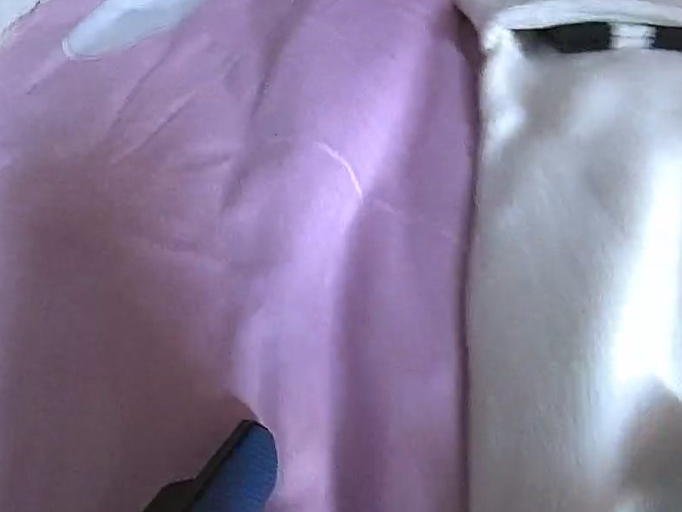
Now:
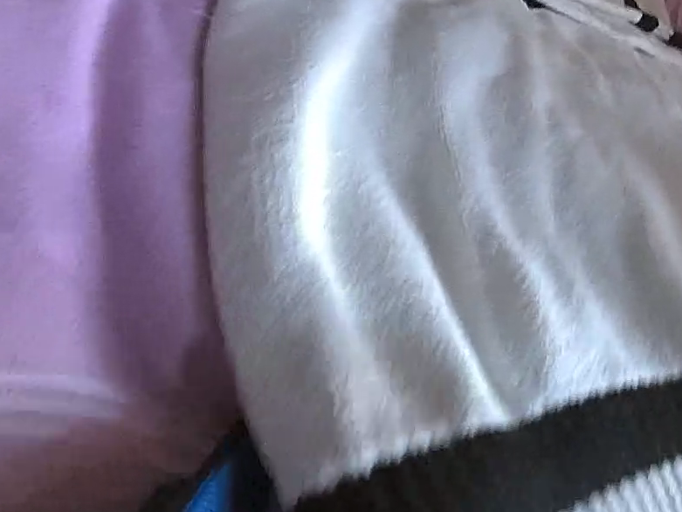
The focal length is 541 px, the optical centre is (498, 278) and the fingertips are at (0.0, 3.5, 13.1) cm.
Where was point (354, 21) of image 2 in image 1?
[659, 210]
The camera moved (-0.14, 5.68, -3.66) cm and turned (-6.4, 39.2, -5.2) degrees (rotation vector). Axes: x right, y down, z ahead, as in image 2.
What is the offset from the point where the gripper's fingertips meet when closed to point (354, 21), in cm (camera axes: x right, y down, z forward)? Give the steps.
In image 1: (659, 210)
Lens distortion: too large to triangulate
Depth ≈ 17.2 cm
Right of the camera ≈ -5.1 cm
Down from the camera ≈ -9.2 cm
Offset = (right, down, depth) − fingertips = (-5.1, -9.2, 17.2) − (0.0, 3.5, 13.1) = (-5.1, -12.7, 4.1) cm
Would closing now pinch that exact spot? no
